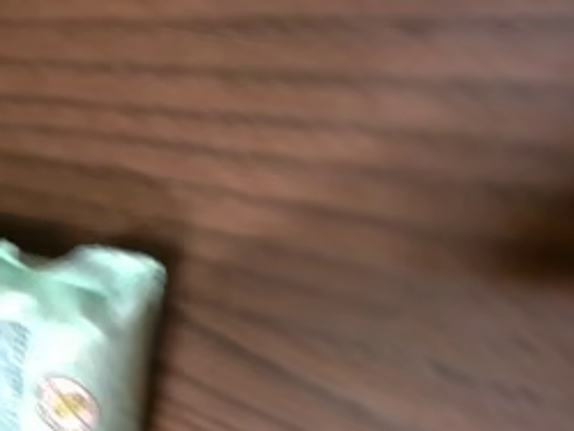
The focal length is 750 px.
**what is distance of pixel (x=79, y=72) to the camera
Report lengths in m. Digits only.**
0.141

**For this image, determine the depth of pixel (x=26, y=356). Report lengths in m. Digits only.**
0.135

**What distance is pixel (x=512, y=388) from the camera at? Report lengths in m. Digits only.**
0.125

**depth from camera for pixel (x=268, y=217)
Report lengths in m. Digits only.**
0.133

**How far from the camera would you say pixel (x=376, y=360) is? Report lengths in m. Digits only.**
0.132

**Give the depth of pixel (x=220, y=157) relative to the camera. Report lengths in m. Digits only.**
0.134

**Tell me the distance between pixel (x=512, y=388) and pixel (x=268, y=217). Report lengths in m. Digits only.**
0.047

**How far away from the viewer does pixel (x=63, y=81) sit? Report lengths in m. Digits only.**
0.143

